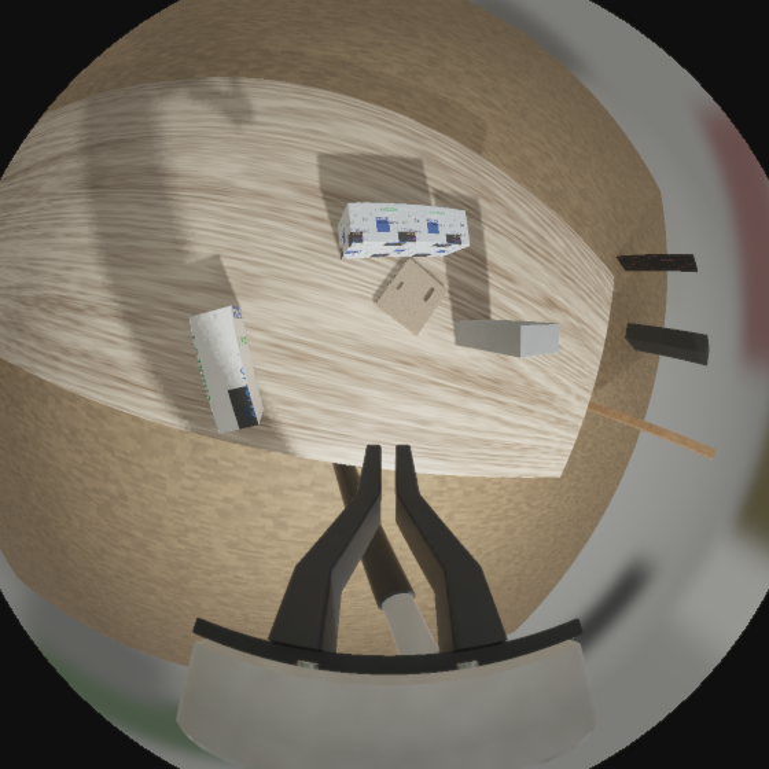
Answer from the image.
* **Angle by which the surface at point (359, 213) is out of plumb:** 90°
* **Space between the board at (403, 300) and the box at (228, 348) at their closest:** 16 centimetres
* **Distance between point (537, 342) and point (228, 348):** 33 centimetres
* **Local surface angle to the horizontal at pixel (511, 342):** 90°
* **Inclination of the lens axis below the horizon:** 68°
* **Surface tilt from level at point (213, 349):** 0°
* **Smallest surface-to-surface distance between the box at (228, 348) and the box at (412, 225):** 14 centimetres
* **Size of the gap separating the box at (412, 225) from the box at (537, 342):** 9 centimetres
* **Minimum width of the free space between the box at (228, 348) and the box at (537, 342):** 28 centimetres
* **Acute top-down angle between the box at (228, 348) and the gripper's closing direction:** 82°
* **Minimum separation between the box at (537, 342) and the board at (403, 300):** 4 centimetres
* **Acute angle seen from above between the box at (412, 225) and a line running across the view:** 6°
